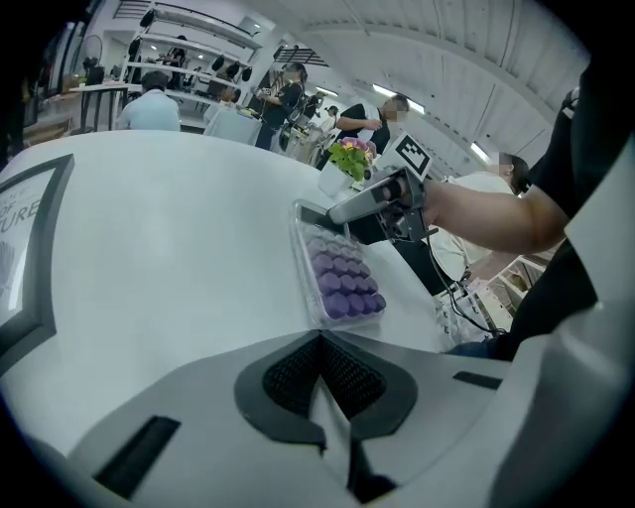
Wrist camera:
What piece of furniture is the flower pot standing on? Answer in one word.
Table
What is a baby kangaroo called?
A joey
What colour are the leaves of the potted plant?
The leaves are green.
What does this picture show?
A wide-angle view from a gripper shows a white table with a clear tray of purple round items, a flower pot and a picture frame, while a person reaches in with a handheld device and others are in the background.
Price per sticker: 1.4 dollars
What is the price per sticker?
The price per sticker is 1.4 dollars.
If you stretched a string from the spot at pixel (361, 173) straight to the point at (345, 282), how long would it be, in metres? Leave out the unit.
0.256
